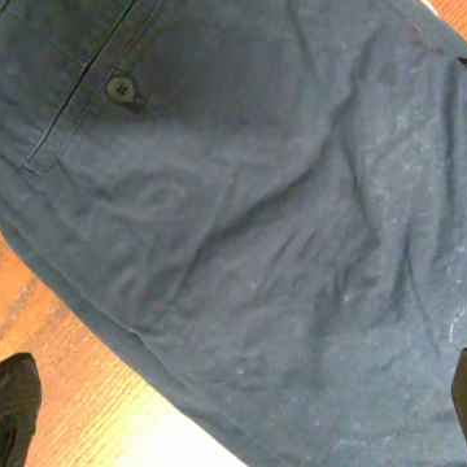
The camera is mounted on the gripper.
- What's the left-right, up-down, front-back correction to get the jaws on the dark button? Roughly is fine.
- left 69 mm / up 48 mm / forward 177 mm
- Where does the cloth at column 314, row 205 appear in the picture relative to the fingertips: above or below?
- above
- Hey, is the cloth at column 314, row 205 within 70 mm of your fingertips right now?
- nope
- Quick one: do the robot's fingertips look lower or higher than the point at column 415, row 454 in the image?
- higher
